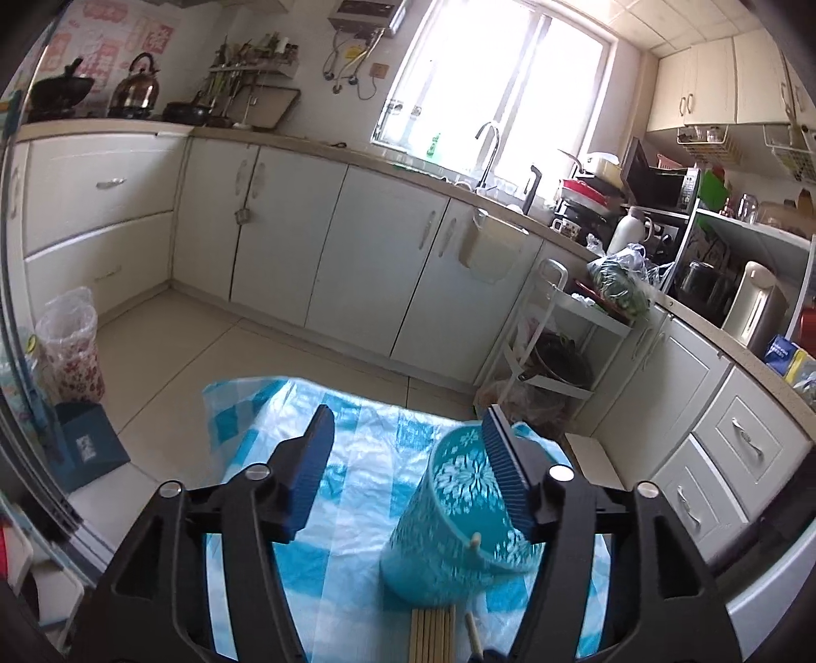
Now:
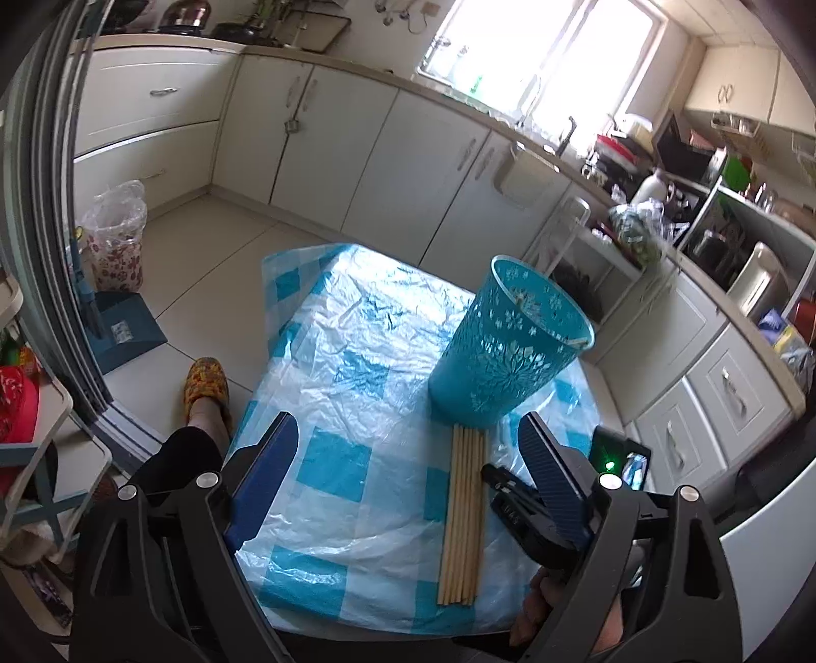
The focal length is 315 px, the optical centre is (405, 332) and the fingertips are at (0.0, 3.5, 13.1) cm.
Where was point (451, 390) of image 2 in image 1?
[404, 578]
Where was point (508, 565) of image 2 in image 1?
out of view
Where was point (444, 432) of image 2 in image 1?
[401, 621]
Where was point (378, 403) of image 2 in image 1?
[317, 601]
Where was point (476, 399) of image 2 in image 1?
[434, 587]
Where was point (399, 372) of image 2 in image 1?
[342, 556]
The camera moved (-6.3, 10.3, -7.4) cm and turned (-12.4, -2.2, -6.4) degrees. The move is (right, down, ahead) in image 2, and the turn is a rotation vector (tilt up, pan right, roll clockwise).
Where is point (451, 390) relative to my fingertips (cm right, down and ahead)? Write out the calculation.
In image 1: (404, 578)
Lens distortion: too large to triangulate
Depth ≈ 32.0 cm
Right of the camera ≈ 4.7 cm
Down from the camera ≈ 6.1 cm
From the fingertips = (right, down, depth) - fingertips = (4.7, 6.1, 32.0) - (0.0, 3.5, 13.1) = (4.7, 2.6, 18.9) cm
If I closed now, would that point be between the fingertips? no
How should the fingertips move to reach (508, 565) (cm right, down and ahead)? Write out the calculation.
In image 1: out of view, so can't triangulate
Depth ≈ 21.9 cm
Right of the camera ≈ 9.4 cm
Down from the camera ≈ 21.4 cm
From the fingertips = (right, down, depth) - fingertips = (9.4, 21.4, 21.9) - (0.0, 3.5, 13.1) = (9.4, 17.9, 8.8) cm
If I closed now, would that point be between the fingertips? no
